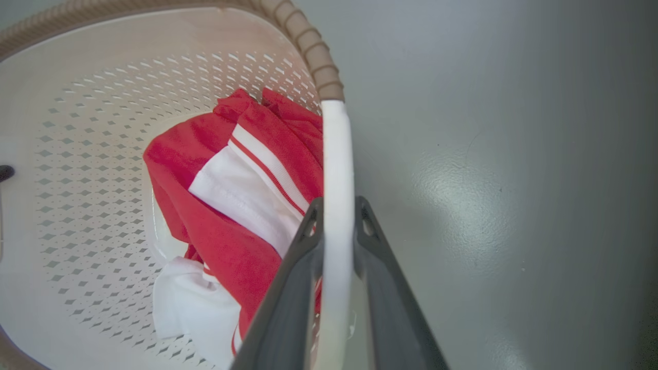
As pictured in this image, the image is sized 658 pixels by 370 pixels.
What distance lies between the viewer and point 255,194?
16.7 centimetres

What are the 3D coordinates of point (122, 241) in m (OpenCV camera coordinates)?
(-0.210, 0.058, 0.250)

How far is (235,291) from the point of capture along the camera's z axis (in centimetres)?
15.1

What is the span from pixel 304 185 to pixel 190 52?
115 mm

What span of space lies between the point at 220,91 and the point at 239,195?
0.093 meters

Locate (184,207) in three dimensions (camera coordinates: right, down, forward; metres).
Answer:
(-0.098, 0.016, 0.169)

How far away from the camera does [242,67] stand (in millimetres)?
167

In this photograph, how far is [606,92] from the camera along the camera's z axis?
18.0 centimetres

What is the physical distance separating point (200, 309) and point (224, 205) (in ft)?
0.261

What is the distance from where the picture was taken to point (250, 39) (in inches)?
5.43

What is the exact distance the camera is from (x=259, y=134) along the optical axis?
0.166 meters

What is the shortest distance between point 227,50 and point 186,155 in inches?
3.16

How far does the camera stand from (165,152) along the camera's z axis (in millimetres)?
183

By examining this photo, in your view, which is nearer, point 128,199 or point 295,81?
point 295,81

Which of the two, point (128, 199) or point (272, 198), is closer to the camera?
point (272, 198)

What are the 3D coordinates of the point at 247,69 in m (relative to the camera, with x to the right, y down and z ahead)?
(-0.054, -0.078, 0.167)

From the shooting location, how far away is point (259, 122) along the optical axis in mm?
170

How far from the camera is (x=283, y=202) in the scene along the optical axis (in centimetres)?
16.7

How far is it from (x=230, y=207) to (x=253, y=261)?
0.039 metres

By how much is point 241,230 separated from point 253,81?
0.105 meters

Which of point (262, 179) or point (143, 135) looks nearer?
point (262, 179)
